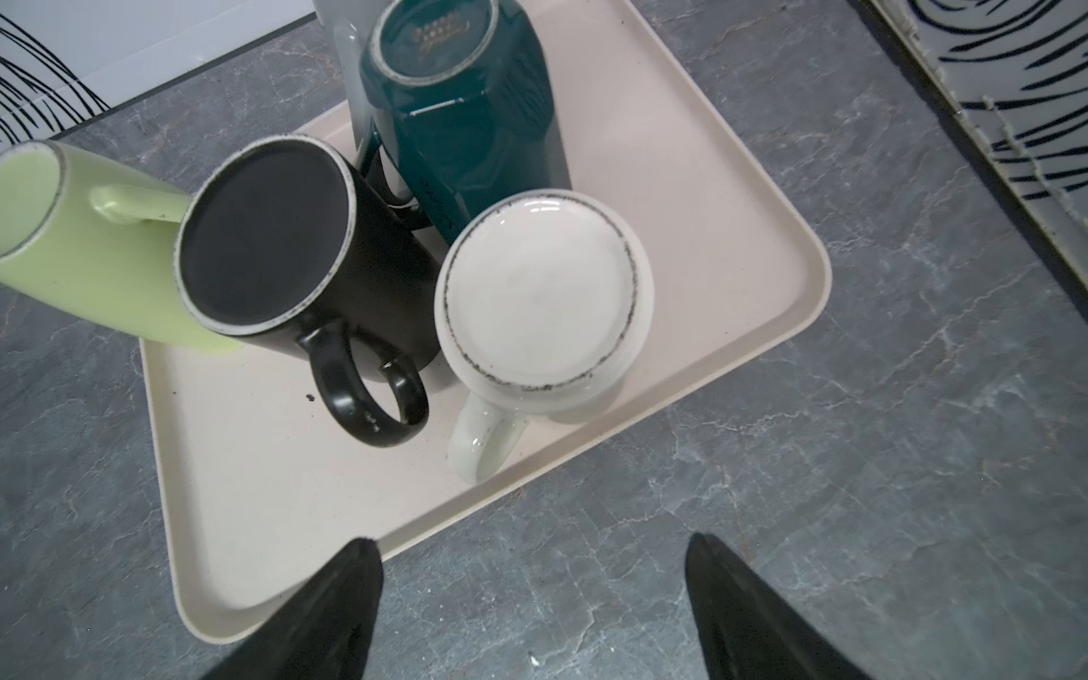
> If you tore the picture into two strips with a vertical tear separating the white mug at x=545, y=281 from the black mug at x=304, y=270, which strip would the black mug at x=304, y=270 be on, the left or right strip?
A. left
B. right
A.
> Passing an item from the spot of the black mug at x=304, y=270 to the spot of the white mug at x=545, y=281, which image direction does it move: left or right?
A. right
B. left
A.
> If the light green mug at x=88, y=218 must leave the photo by the nearest side, which way does it travel, left or right?
A. left
B. right
A.
> Would cropping away the left half of the photo leave the part of the tray at x=273, y=487 in it?
A. yes
B. no
B.
> Wedging a spacer between the teal mug at x=451, y=67 and the light green mug at x=88, y=218, should it be placed just right or left of the teal mug at x=451, y=67 in the image?
A. left
B. right
A.
